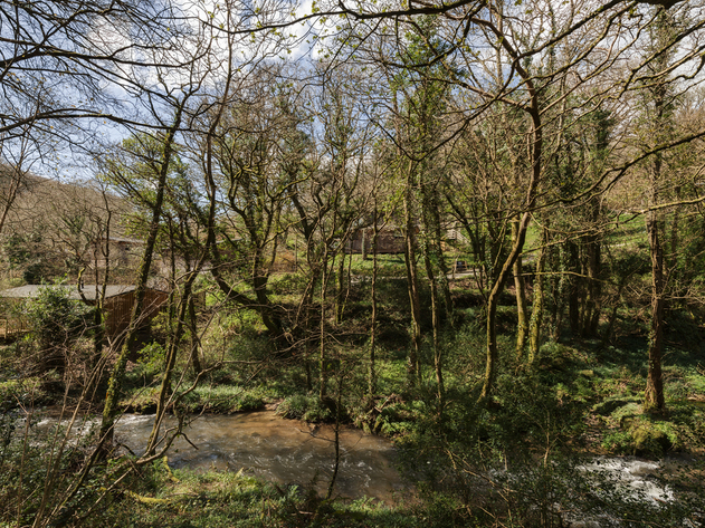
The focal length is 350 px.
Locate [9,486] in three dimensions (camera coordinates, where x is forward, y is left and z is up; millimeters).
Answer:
(4362, 4430, -2868)

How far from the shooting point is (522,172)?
7330 mm

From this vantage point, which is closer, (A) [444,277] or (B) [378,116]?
(B) [378,116]

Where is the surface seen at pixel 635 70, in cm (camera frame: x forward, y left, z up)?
(260, -207, 142)

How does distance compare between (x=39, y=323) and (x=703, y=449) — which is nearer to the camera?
(x=703, y=449)

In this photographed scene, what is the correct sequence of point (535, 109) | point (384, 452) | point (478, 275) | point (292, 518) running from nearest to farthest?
point (535, 109)
point (292, 518)
point (384, 452)
point (478, 275)

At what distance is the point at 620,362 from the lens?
12.2 m

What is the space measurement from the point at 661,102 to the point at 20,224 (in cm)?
1209

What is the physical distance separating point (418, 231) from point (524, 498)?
7.57m

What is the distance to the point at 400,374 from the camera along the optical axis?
38.7ft

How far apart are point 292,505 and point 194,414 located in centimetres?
662

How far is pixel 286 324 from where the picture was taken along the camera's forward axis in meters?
14.5

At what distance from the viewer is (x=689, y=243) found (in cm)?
1115

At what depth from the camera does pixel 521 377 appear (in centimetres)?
767

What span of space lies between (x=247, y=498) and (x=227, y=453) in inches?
112

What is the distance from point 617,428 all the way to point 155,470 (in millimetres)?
10485

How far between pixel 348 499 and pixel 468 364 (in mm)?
4933

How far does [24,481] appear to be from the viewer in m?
4.89

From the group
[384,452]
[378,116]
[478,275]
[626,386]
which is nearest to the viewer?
[378,116]

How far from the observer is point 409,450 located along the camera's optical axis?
19.3ft

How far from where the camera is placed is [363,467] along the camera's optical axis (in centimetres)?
779

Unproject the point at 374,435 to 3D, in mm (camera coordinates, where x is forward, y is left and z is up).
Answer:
(9105, -575, -4507)

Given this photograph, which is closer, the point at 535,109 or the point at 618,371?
the point at 535,109
